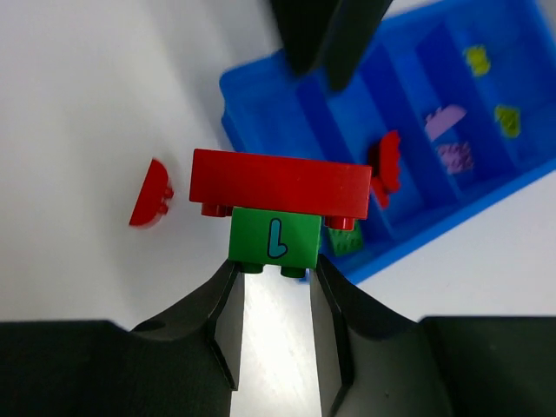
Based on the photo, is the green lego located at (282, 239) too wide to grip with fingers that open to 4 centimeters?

Nope.

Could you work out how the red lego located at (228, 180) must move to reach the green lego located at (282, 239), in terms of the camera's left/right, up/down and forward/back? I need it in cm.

Right by 1.9 centimeters / down by 2.1 centimeters / forward by 0.0 centimeters.

